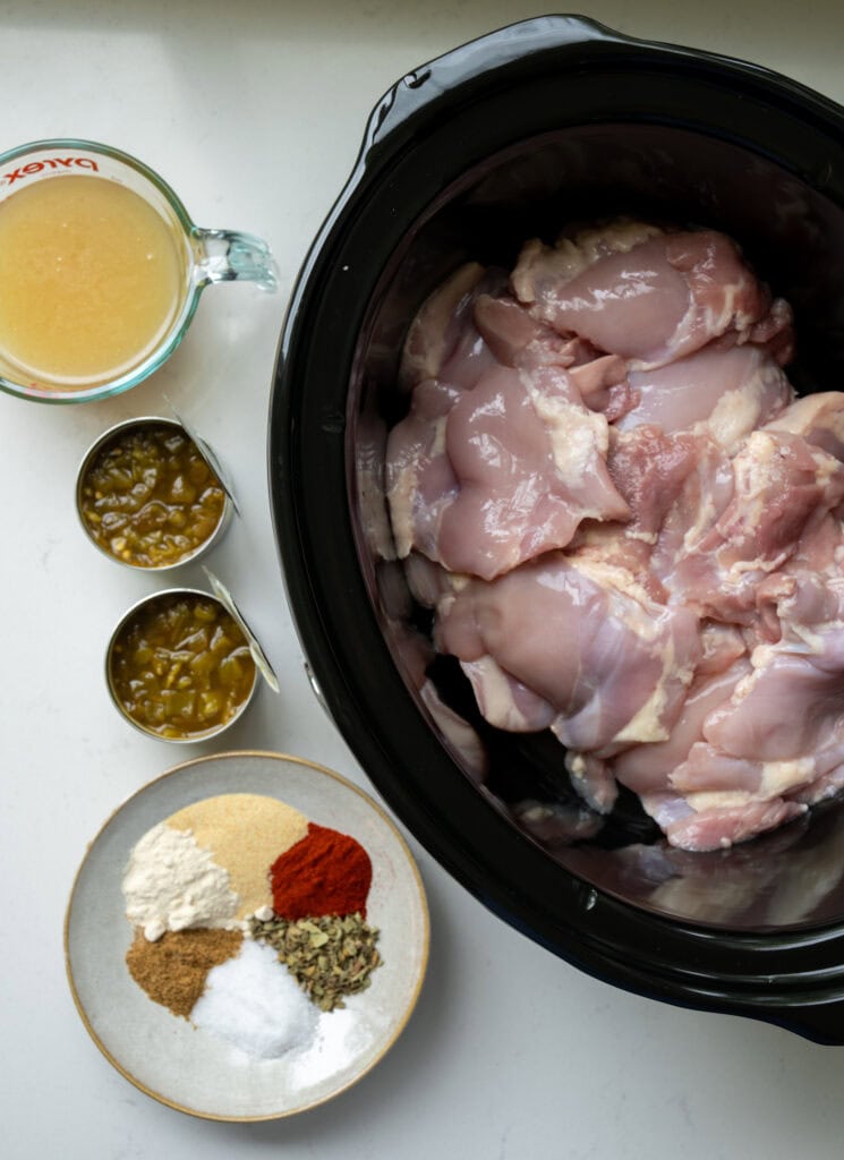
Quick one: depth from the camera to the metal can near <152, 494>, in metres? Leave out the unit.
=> 0.749
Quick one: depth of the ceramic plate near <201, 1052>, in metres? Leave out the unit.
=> 0.768
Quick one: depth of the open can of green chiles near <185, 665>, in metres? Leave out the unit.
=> 0.754
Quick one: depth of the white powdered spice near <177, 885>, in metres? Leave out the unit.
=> 0.755
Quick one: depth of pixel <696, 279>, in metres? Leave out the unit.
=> 0.683
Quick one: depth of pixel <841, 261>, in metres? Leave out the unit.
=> 0.667
